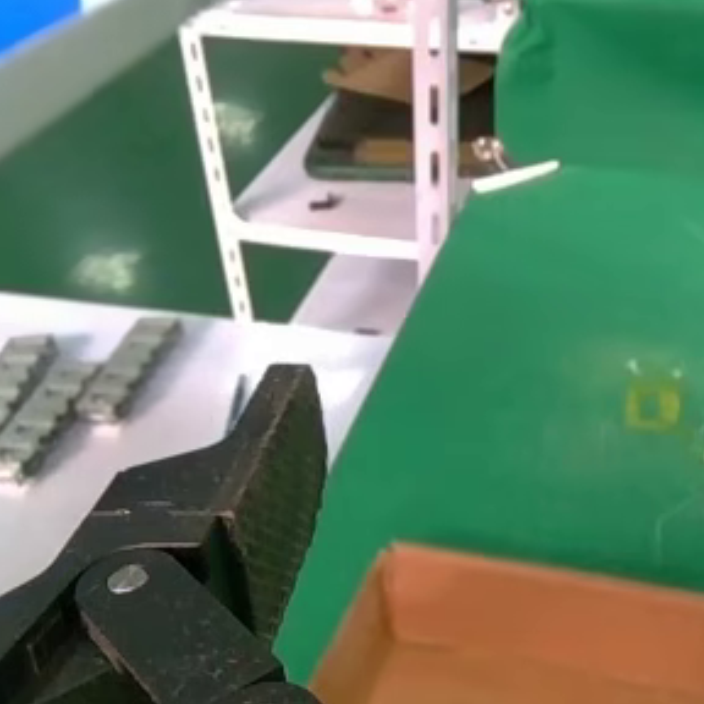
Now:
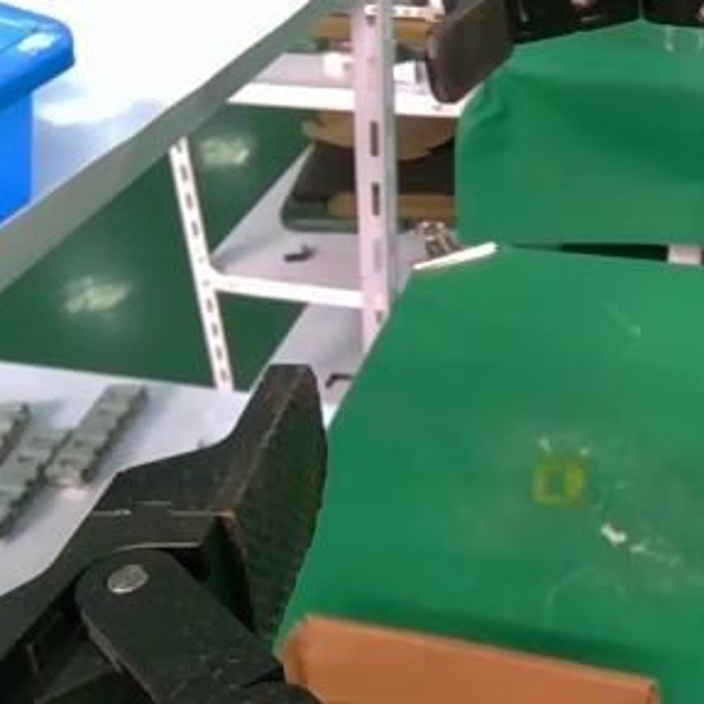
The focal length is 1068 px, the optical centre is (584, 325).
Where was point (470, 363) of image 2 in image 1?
[542, 282]
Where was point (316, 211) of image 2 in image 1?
[341, 158]
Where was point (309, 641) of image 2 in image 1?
[395, 572]
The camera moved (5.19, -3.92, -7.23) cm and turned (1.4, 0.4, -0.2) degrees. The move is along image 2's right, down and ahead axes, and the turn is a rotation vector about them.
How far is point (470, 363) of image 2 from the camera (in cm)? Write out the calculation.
In image 1: (542, 282)
Lens distortion: small
Corrected for the turn = (542, 282) rotated by (-1.4, -0.4, 0.2) degrees = (535, 308)
Shift in x = 535 - 470 = 65 px
Pixels from centre = 535 - 584 = -49 px
Depth = (focal length * move right - pixels from centre * move ahead) / shift = (1068 * 5.19 - (-49) * (-7.23)) / 65 = (5542.92 - 354.27) / 65 = 5188.65 / 65 = 79.8 cm
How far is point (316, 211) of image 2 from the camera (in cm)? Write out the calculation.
In image 1: (341, 158)
Lens distortion: small
Corrected for the turn = (341, 158) rotated by (-1.4, -0.4, 0.2) degrees = (335, 184)
Shift in y = 184 - 211 = -27 px
Pixels from centre = 184 - 325 = -141 px
Depth = (focal length * move down - pixels from centre * move ahead) / shift = (1068 * (-3.92) - (-141) * (-7.23)) / (-27) = (-4186.56 - 1019.43) / (-27) = -5205.99 / (-27) = 192.8 cm
